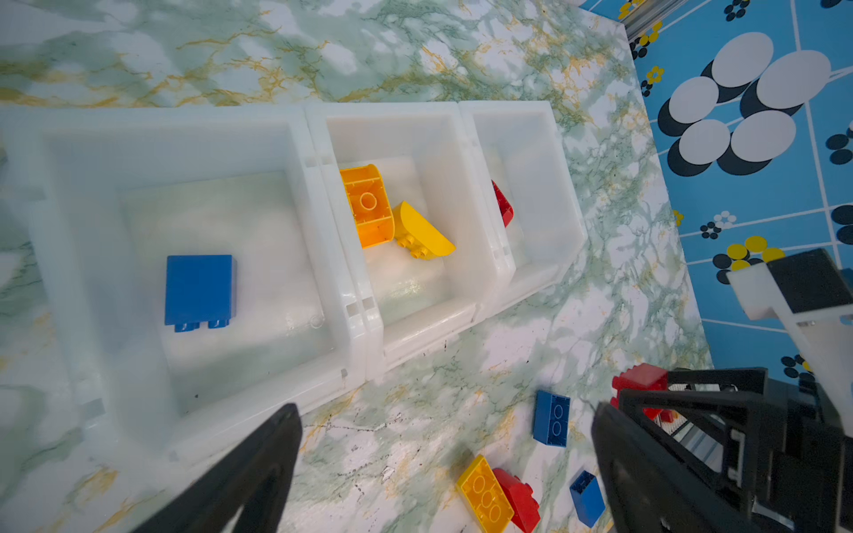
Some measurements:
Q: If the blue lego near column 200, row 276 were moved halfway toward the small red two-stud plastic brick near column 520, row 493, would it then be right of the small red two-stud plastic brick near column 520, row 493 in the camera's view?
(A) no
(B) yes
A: A
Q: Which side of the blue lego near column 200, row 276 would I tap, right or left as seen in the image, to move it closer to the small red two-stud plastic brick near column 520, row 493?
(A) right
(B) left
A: B
